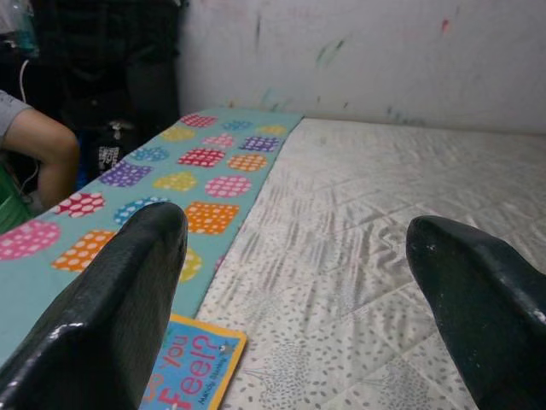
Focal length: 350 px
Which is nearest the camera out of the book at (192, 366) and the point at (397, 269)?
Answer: The book at (192, 366)
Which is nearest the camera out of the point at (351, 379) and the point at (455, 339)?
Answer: The point at (455, 339)
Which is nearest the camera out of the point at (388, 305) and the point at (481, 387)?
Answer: The point at (481, 387)
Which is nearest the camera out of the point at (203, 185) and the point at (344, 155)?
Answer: The point at (203, 185)
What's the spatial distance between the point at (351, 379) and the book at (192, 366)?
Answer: 21.0 cm
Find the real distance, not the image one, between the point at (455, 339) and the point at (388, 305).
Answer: 52.5 cm
